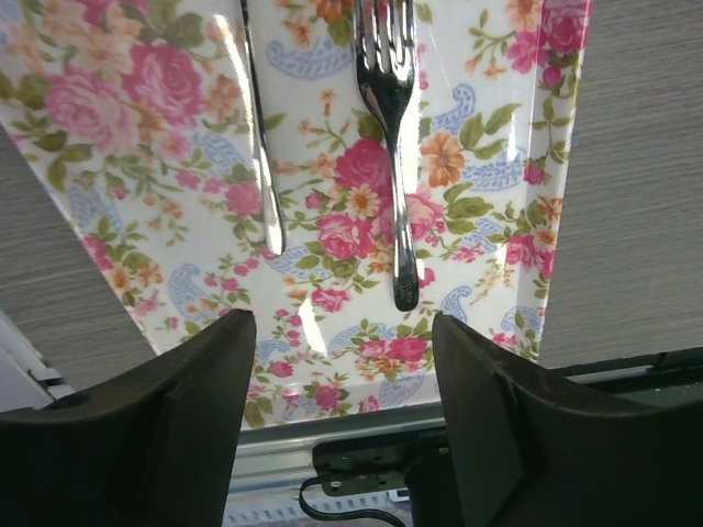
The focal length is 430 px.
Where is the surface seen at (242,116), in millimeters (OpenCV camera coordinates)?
(-44, -60, 173)

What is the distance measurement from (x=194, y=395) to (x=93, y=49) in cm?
13.9

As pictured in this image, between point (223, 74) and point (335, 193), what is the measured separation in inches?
2.62

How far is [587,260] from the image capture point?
23.5 centimetres

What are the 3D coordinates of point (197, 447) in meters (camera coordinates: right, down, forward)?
(-0.033, 0.039, 0.092)

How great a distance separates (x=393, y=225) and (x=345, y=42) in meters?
0.082

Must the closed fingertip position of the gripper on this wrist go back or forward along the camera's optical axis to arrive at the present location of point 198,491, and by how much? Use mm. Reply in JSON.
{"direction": "back", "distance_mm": 56}

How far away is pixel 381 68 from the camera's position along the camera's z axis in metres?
0.163

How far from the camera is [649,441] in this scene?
0.152ft

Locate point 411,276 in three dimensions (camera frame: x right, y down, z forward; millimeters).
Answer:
(30, 5, 221)

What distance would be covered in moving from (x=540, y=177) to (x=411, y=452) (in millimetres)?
231

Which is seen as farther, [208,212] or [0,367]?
[0,367]

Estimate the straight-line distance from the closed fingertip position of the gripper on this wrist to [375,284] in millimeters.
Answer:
83

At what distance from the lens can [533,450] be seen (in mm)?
69

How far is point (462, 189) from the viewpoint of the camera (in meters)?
0.199

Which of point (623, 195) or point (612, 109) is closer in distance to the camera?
point (612, 109)

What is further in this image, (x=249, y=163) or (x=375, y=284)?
(x=375, y=284)

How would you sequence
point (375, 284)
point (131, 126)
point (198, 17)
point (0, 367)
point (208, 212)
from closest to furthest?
point (198, 17) → point (131, 126) → point (208, 212) → point (375, 284) → point (0, 367)

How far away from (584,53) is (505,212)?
2.87 inches

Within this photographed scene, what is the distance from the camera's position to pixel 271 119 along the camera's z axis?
17.4 centimetres

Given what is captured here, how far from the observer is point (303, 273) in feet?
0.732

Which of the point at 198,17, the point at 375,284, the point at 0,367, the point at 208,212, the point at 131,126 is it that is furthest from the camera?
the point at 0,367

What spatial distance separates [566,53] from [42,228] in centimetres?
23.8

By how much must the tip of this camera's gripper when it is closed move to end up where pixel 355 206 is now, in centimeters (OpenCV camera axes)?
(0.5, -4.6, 5.2)

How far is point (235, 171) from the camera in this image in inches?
7.36

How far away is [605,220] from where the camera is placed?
0.220 meters

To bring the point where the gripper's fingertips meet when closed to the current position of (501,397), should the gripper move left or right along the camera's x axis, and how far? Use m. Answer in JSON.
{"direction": "right", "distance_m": 0.032}
